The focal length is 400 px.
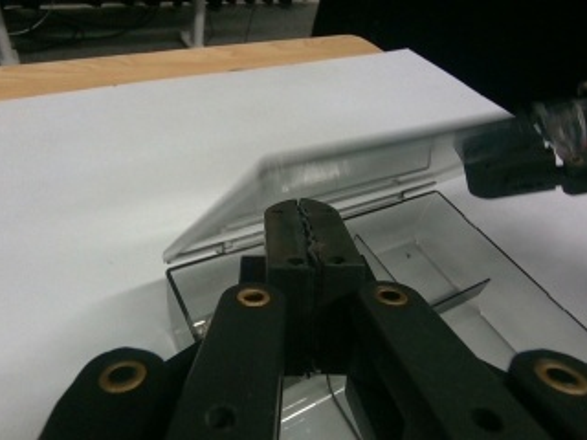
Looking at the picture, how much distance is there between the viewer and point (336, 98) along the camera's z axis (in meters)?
0.42

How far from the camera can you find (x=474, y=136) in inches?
9.44

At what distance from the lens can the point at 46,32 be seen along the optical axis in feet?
5.29

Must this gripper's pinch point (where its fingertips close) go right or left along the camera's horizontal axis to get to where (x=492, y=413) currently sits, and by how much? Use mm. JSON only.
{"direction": "right", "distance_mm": 24}

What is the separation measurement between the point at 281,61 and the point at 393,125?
179 millimetres

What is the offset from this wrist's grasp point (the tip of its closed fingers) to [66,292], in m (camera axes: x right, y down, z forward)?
(-0.122, 0.032, 0.091)

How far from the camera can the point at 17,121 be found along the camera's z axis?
28.8 cm

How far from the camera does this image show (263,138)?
0.34 meters

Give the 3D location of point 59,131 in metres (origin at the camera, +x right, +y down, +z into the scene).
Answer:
(-0.180, -0.069, 0.291)

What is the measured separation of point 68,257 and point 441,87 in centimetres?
46.1

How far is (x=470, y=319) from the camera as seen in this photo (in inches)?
10.10

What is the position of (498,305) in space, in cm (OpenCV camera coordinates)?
(12.5, 5.3, 25.5)

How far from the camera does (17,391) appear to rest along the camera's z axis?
0.17 metres

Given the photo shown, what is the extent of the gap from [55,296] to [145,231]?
64 mm

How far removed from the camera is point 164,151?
0.991ft

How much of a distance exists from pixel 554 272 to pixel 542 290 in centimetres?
10.4

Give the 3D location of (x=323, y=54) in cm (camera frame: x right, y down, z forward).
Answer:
(3.9, -22.3, 53.9)

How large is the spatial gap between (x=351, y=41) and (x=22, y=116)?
1.509ft

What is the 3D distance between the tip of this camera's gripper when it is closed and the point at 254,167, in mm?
208

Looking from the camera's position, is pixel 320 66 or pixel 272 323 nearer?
pixel 272 323

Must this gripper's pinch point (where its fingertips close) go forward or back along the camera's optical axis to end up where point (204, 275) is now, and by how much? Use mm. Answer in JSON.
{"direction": "forward", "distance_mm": 82}

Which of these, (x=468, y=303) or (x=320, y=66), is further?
(x=320, y=66)

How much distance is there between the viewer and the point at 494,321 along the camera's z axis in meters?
0.26

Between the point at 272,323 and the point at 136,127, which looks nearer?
the point at 272,323

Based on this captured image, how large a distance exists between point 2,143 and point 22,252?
4.18 inches

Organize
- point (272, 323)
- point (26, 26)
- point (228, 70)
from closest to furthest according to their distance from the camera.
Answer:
point (272, 323) < point (228, 70) < point (26, 26)

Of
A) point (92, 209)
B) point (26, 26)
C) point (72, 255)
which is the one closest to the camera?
point (72, 255)
